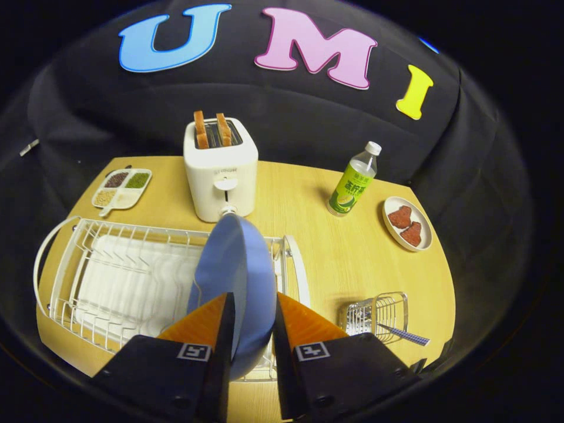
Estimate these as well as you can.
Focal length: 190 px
Prompt: How far does the spot at 372,245 lie from the point of view of this shot? Tell me briefly.
Response: It's roughly 41.5 cm from the lens.

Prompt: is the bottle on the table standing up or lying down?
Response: standing upright

Prompt: From where this photo was taken, how far away is the spot at 355,246? Tell me briefly.
Response: That's 40.5 cm.

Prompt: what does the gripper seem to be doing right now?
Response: handling a plate at the dish rack

Prompt: Estimate depth: the dish rack at 108,276. Tell me briefly.
Response: That's 21.5 cm.

Prompt: How far back from the lens is the spot at 239,132? Tell me briefly.
Response: 33.6 cm, roughly.

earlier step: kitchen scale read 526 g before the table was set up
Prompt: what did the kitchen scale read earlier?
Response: 526 g

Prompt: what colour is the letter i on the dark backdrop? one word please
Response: yellow

